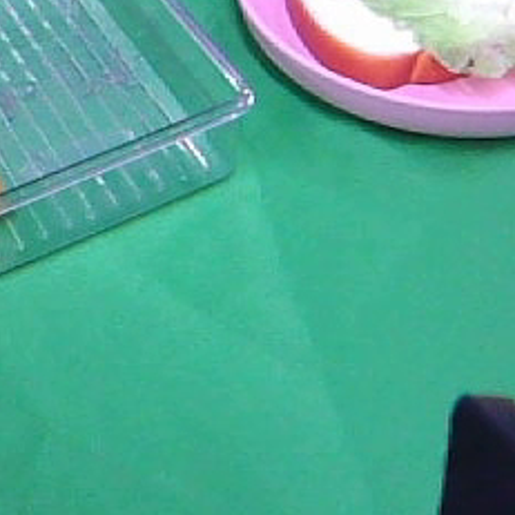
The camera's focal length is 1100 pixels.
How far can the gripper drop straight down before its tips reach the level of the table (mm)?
The tips are 244 mm up.
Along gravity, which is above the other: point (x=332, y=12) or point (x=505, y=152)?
Point (x=332, y=12) is higher.
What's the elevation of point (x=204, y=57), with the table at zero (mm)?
It's 45 mm up.
